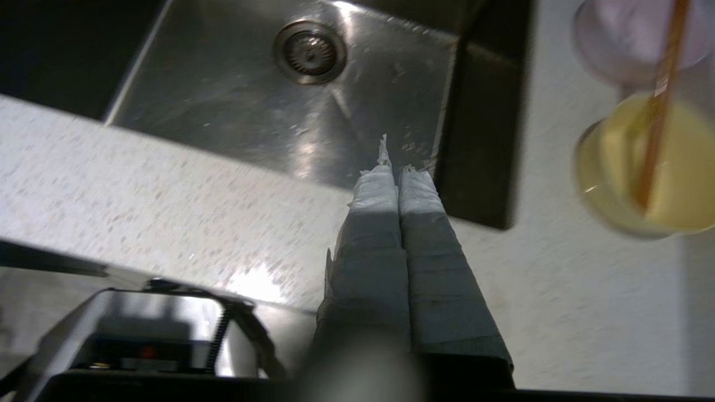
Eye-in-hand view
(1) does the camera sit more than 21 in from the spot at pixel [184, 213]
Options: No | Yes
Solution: No
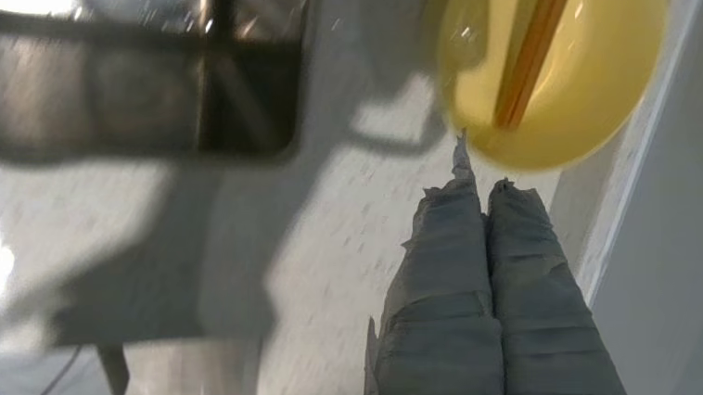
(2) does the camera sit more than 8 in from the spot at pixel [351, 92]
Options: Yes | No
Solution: Yes
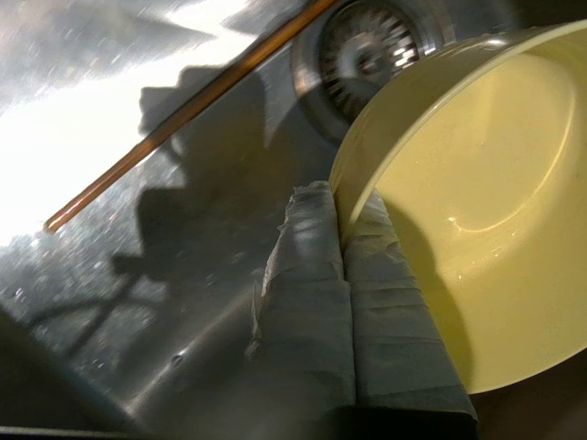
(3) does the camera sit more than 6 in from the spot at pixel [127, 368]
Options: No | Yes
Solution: Yes
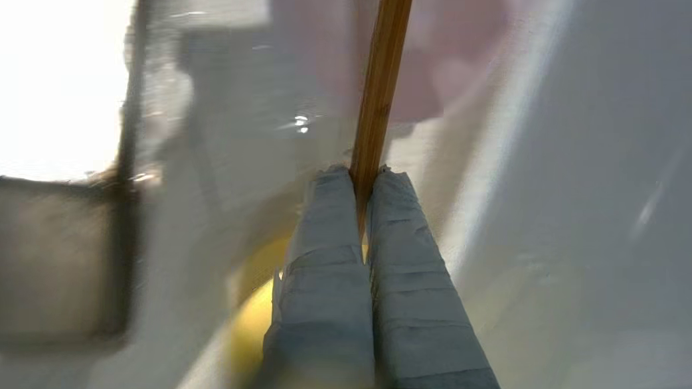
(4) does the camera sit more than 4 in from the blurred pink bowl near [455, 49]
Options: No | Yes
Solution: Yes
